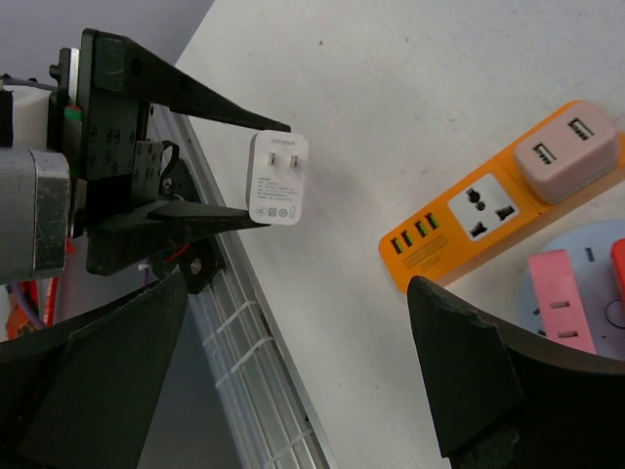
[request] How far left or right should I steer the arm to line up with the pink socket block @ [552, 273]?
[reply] 11.3 centimeters right
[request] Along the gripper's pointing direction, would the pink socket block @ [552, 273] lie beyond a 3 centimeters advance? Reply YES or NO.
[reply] NO
